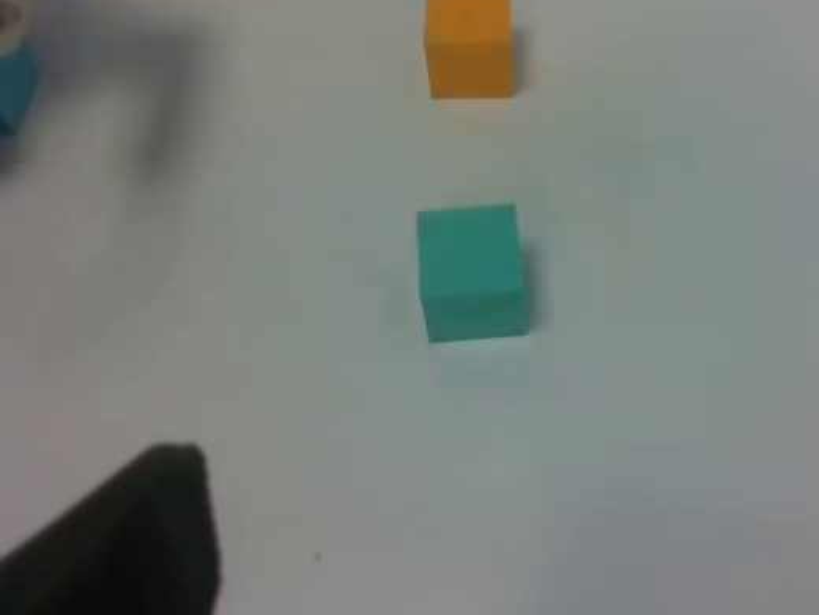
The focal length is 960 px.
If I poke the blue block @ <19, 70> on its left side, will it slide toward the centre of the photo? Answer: Yes
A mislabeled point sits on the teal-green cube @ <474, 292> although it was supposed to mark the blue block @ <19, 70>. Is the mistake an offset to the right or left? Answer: Right
